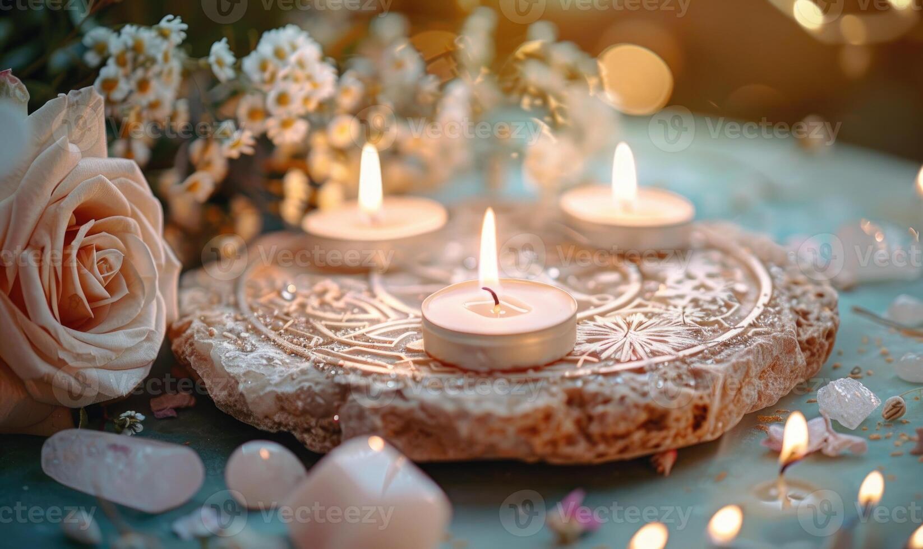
Query: What's the minimum gripper opening that fits around the tealight candle at 498,319?
Result: 3.8cm
Query: What's the depth to the candle flame at 488,254?
Result: The candle flame at 488,254 sits about 30.3cm away.
Query: How long is the clear quartz crystal at 123,468?
Result: around 3.7cm
Query: In the real world, how long is the candle flame at 488,254?
Result: 2.1cm.
Query: Depth reading at the clear quartz crystal at 123,468?
Result: 26.8cm from the camera.
Query: Can you measure the tealight candle at 498,319 to the candle flame at 488,254?
Result: 2.1cm or so.
